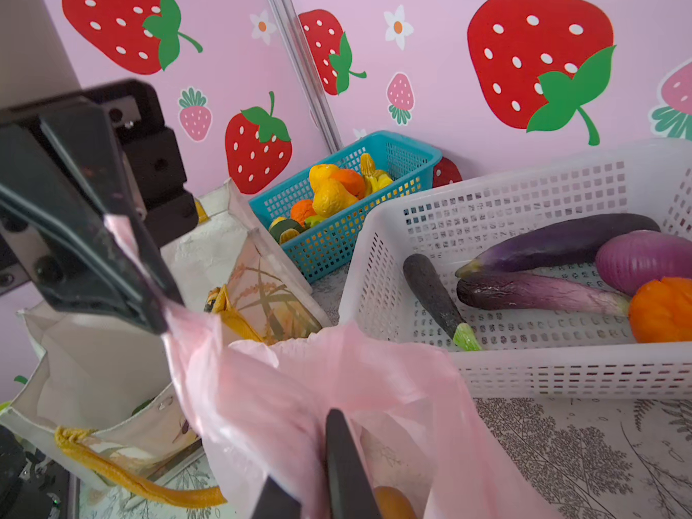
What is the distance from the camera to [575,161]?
1.373ft

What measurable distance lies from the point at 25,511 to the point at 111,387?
0.476ft

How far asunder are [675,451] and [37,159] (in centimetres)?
42.1

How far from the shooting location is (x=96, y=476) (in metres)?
0.360

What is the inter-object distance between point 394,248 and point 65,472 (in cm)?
55.7

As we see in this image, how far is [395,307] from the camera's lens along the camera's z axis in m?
0.452

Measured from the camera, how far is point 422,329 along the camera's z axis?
44.3 cm

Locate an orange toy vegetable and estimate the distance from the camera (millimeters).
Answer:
[691,308], 293 millimeters

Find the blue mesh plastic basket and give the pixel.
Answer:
[341,239]

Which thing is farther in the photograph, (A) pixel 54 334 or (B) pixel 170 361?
(A) pixel 54 334

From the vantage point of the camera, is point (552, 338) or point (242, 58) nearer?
point (552, 338)

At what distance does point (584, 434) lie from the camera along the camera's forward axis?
0.315 meters

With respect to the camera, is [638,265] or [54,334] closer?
[638,265]

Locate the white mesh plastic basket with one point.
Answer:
(576, 361)

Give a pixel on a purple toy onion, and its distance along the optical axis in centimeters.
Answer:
(650, 259), 33.4 centimeters

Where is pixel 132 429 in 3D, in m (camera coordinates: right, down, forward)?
(-0.174, 0.129, 0.274)

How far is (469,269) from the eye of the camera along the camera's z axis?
0.464 m

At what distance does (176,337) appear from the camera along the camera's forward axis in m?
0.091

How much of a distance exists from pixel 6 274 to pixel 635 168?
54.1cm

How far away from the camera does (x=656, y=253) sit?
0.333 m

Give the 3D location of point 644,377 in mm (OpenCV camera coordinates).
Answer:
(215, 79, 277)
